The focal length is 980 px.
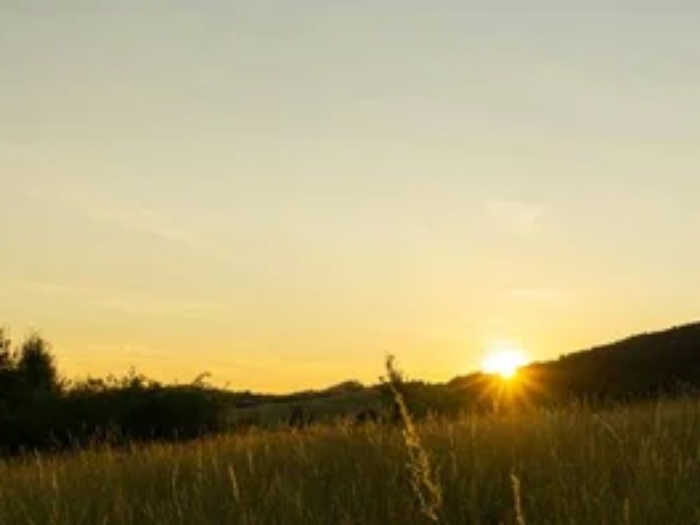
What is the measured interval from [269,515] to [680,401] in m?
6.99

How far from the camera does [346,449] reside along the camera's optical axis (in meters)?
6.82

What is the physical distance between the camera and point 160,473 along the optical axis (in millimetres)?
6414

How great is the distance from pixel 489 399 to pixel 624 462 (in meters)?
7.00

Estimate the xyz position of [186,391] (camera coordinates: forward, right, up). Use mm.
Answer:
(22500, -3591, -2925)

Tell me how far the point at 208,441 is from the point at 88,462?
2169 millimetres

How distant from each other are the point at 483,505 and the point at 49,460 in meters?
5.33

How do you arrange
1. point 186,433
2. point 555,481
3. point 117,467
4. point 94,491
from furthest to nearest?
point 186,433 > point 117,467 > point 94,491 > point 555,481

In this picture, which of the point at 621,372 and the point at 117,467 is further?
the point at 621,372

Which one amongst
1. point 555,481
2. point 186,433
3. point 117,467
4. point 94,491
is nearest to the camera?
point 555,481

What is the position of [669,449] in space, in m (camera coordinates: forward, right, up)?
(5.19, 1.76, -1.04)

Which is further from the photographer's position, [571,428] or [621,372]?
[621,372]

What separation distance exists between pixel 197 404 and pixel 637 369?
9954 millimetres

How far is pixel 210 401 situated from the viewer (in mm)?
22383

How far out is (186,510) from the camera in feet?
15.9

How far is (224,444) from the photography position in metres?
9.04

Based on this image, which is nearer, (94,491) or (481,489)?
(481,489)

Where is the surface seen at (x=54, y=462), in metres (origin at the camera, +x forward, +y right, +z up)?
(7.79, -2.23, -1.55)

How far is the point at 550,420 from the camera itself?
25.4 ft

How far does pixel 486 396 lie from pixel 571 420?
15.7 feet

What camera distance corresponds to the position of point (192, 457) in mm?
7198

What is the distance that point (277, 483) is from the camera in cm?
509

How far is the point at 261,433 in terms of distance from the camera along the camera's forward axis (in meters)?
10.4
